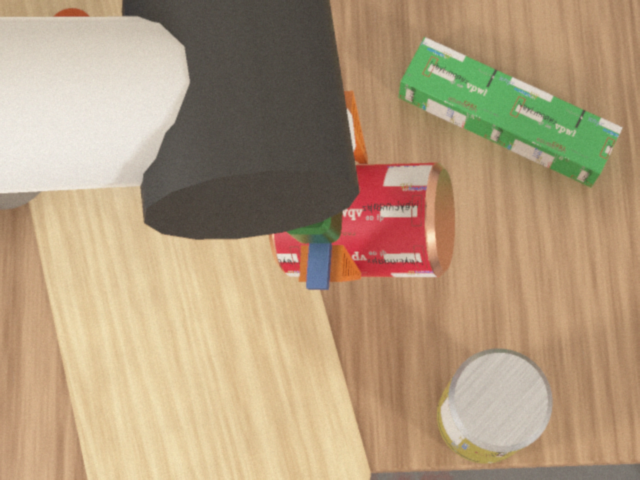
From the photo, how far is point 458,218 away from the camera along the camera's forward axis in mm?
979

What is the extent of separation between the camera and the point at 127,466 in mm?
927

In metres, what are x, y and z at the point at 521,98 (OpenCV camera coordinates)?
(0.166, -0.117, 0.966)

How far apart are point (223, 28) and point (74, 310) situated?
49.3cm

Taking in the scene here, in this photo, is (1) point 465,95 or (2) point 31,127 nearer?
(2) point 31,127

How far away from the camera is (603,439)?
0.929 meters

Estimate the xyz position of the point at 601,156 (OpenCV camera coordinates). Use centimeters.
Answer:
(22.9, -6.8, 95.1)

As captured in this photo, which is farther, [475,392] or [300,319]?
[300,319]

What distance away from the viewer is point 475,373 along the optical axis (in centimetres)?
83.4

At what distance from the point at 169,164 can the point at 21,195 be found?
1.601 feet

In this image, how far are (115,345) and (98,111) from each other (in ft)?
1.558

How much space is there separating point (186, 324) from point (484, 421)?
0.876 ft

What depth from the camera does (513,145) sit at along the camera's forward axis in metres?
0.981

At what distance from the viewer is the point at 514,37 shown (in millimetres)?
1022

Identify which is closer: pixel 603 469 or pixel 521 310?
pixel 521 310

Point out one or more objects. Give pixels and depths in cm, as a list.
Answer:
- box (508, 112): 96.3 cm

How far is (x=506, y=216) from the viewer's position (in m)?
0.979

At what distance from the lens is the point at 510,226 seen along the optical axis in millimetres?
977
